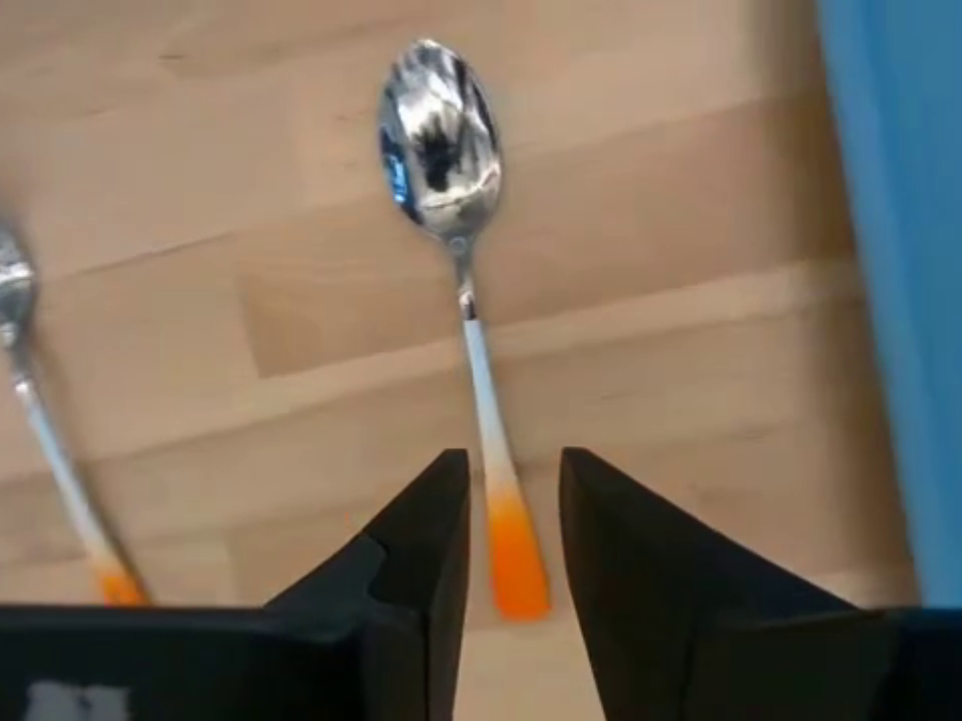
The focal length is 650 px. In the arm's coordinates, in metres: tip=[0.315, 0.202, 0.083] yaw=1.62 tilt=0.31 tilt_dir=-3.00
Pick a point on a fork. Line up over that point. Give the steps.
Fork: pixel (3, 323)
Going straight down, the gripper lands at: (490, 417)
Error right in the image ~ -0.160 m
Error up in the image ~ 0.030 m
Image right, in the arm's axes = (cos(yaw), sin(yaw)) = (cos(1.62), sin(1.62)) = (-0.049, 0.999)
Image up, in the arm's axes = (-sin(yaw), cos(yaw)) = (-0.999, -0.049)
Move = error right * image right + error up * image up = -0.160 * (-0.049, 0.999) + 0.030 * (-0.999, -0.049) = (-0.022, -0.161) m
Target = tip + move = (0.315, 0.202) + (-0.022, -0.161) = (0.293, 0.041) m
Distance to move = sqrt((-0.022)**2 + (-0.161)**2) = 0.162 m
Already lined up (within 0.02 m)? 0.162 >= 0.02, so no
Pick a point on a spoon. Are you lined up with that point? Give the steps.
Spoon: pixel (461, 263)
Going straight down, the gripper lands at: (490, 417)
Error right in the image ~ -0.009 m
Error up in the image ~ 0.046 m
Image right, in the arm's axes = (cos(yaw), sin(yaw)) = (cos(1.62), sin(1.62)) = (-0.049, 0.999)
Image up, in the arm's axes = (-sin(yaw), cos(yaw)) = (-0.999, -0.049)
Move = error right * image right + error up * image up = -0.009 * (-0.049, 0.999) + 0.046 * (-0.999, -0.049) = (-0.046, -0.011) m
Target = tip + move = (0.315, 0.202) + (-0.046, -0.011) = (0.269, 0.191) m
Distance to move = sqrt((-0.046)**2 + (-0.011)**2) = 0.047 m
Lined up (within 0.02 m)? 0.047 >= 0.02, so no
